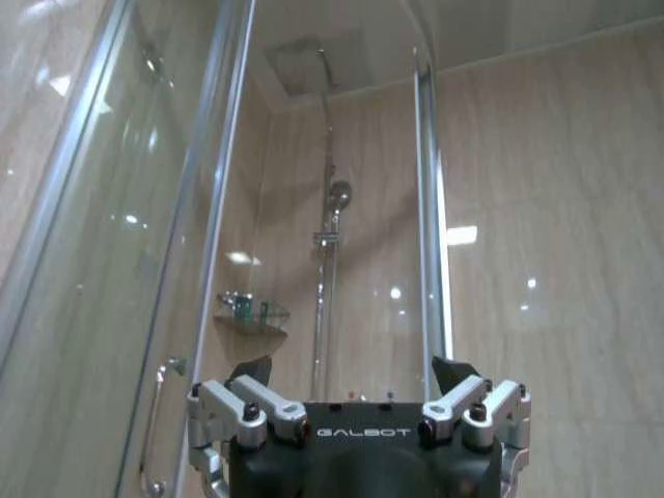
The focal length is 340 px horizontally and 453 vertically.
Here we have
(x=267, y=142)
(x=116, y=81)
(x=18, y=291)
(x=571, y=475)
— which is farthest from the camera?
(x=267, y=142)

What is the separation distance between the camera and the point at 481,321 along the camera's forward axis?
3.919 ft

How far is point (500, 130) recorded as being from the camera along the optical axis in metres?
1.375

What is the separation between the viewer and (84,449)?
78.3 centimetres

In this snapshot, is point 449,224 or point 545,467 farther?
point 449,224

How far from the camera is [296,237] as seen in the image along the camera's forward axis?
1.509 meters

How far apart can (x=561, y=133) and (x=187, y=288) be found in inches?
54.90

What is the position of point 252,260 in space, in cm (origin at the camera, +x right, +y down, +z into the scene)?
(-37.3, 4.4, 154.6)

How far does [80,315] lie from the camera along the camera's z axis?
0.796 m

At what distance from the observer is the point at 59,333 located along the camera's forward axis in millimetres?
750

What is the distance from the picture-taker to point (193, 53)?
1.167 meters

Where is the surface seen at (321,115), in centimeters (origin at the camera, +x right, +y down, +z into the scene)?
(-6.4, -48.0, 163.8)

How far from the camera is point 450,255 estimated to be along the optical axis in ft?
4.232

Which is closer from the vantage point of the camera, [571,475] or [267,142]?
[571,475]

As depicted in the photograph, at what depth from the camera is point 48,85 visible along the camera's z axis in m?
0.737

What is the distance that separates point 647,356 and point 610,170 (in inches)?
19.46

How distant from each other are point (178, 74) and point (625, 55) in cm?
165.3

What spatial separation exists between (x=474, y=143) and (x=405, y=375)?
761mm

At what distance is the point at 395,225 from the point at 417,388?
48.9 cm

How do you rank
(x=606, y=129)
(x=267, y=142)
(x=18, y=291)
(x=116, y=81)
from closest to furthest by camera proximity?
1. (x=18, y=291)
2. (x=116, y=81)
3. (x=606, y=129)
4. (x=267, y=142)

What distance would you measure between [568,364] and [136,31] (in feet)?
4.830

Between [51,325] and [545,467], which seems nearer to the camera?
[51,325]

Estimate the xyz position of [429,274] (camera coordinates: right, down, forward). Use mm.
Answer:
(248, 52, 884)
